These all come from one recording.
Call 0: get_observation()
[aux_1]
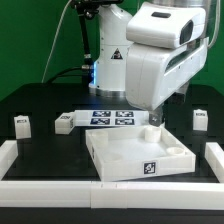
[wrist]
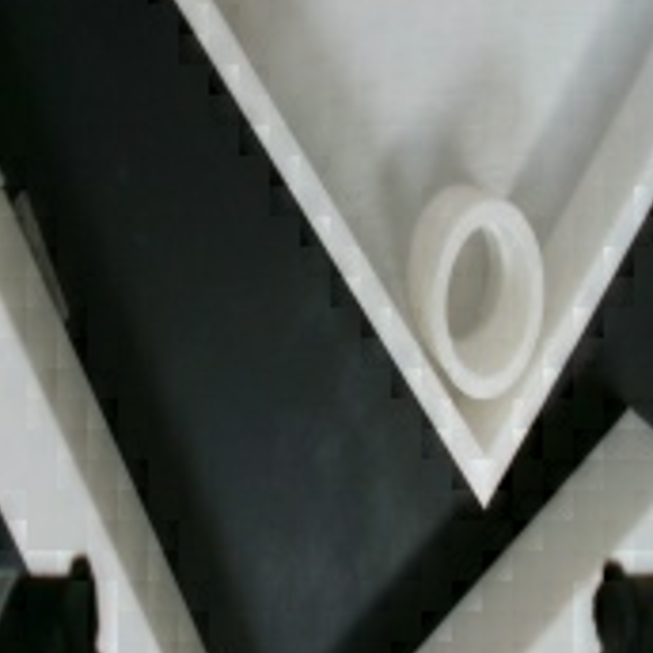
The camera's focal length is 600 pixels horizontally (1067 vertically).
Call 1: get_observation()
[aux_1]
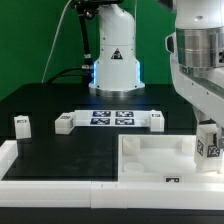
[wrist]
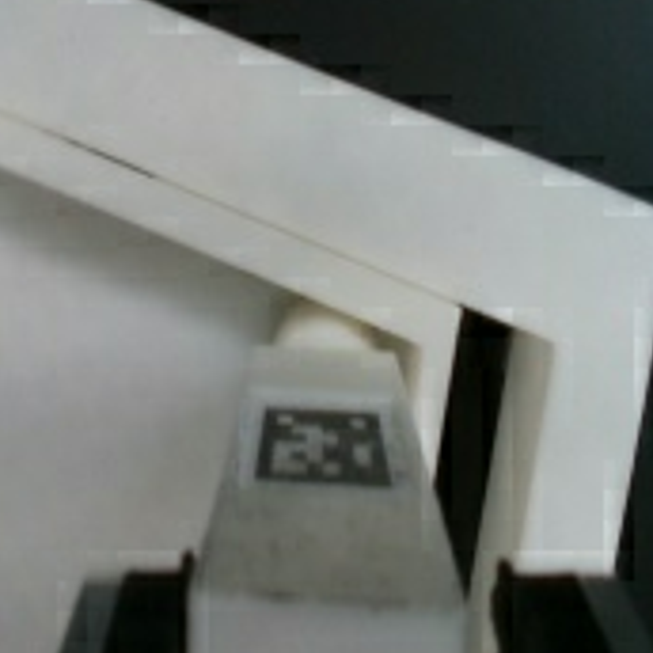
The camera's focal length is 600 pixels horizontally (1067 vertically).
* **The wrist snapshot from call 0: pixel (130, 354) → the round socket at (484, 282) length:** 4.5 in
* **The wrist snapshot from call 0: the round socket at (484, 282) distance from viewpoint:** 7.9 in
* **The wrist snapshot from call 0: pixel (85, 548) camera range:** 6.4 in
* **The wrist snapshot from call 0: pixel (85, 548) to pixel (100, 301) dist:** 1.8 in
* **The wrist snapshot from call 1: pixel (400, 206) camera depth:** 5.0 in
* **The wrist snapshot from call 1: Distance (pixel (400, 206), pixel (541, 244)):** 1.2 in
